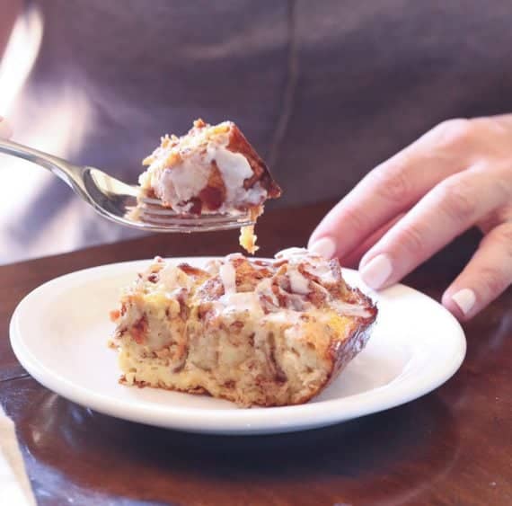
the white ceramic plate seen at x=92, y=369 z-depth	56.4cm
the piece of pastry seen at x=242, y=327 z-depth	53.5cm
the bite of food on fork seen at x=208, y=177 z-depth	56.2cm
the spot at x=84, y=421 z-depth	52.1cm
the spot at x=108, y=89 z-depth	84.5cm
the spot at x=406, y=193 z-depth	71.1cm
